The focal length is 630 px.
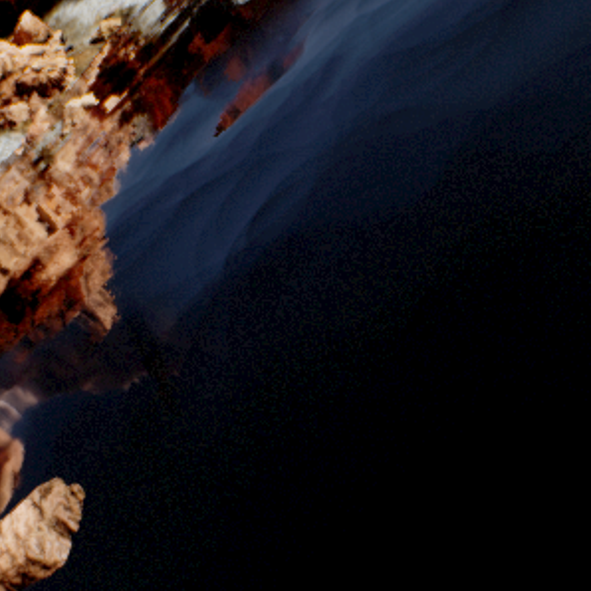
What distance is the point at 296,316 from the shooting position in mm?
12921

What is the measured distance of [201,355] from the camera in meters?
13.8

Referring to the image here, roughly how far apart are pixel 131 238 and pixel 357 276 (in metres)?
10.1

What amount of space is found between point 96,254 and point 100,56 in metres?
27.0

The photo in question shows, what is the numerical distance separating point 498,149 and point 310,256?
13.9 ft

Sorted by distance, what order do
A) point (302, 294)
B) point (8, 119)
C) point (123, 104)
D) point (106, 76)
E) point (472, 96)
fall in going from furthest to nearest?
point (8, 119), point (106, 76), point (123, 104), point (472, 96), point (302, 294)

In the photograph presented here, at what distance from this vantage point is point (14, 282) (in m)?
23.8

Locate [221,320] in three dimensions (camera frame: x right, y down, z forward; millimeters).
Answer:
(-1717, 642, 14342)

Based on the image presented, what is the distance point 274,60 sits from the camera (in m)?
23.8

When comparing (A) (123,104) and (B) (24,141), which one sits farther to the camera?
(B) (24,141)

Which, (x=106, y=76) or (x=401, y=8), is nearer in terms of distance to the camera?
(x=401, y=8)

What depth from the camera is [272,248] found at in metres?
15.1

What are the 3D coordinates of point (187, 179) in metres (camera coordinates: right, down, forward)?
(-3.54, -3.58, 20.95)

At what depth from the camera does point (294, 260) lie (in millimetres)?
14308

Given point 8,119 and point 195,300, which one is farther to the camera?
point 8,119

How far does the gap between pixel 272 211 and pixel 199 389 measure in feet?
17.8

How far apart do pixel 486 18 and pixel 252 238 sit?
7907 millimetres

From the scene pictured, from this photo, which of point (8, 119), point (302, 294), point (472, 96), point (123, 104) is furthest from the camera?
point (8, 119)

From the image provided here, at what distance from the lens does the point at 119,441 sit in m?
13.3

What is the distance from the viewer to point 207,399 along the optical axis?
1266 centimetres

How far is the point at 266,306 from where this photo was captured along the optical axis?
13.7m

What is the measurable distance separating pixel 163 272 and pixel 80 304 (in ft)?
11.4

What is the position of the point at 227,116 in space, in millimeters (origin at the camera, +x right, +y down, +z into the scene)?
(-2436, -5990, 22813)
